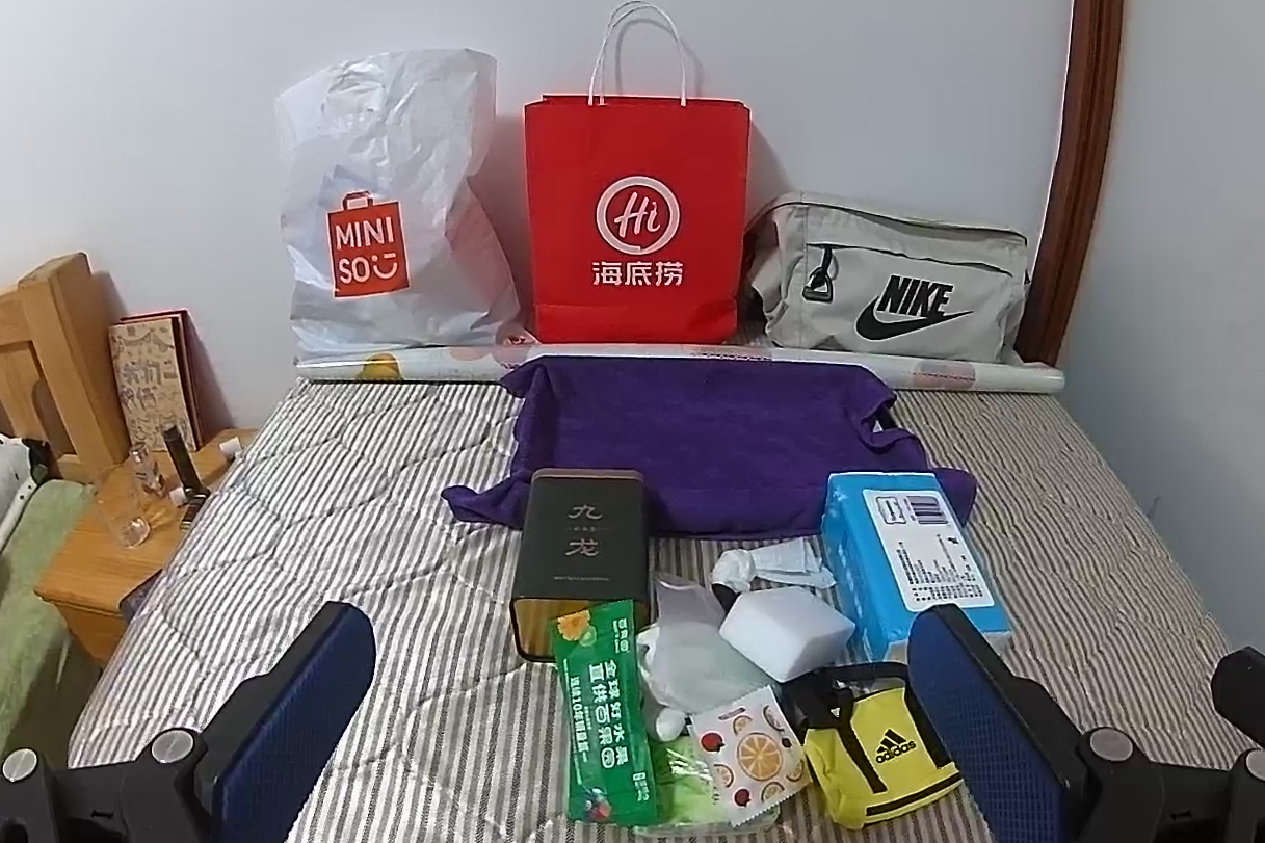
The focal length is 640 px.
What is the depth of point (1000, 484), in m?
0.542
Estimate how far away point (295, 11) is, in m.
0.569
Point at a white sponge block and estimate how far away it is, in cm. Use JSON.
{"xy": [784, 630], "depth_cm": 33.3}
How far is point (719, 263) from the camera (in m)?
0.672
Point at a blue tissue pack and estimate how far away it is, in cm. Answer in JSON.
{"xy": [899, 555], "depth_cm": 38.2}
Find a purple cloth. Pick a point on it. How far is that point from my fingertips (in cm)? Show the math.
Where the fingertips would meet: at (642, 592), depth ≈ 13.1 cm
Purple cloth: at (737, 447), depth ≈ 56.9 cm
Ahead = object depth − fingertip depth = 56.9 − 13.1 = 43.8 cm
Right of the fingertips ≈ 8.4 cm
Down from the fingertips ≈ -1.6 cm
Straight-line distance = √(ahead² + right² + down²) = √(43.8² + 8.4² + (-1.6)²) = 44.6 cm
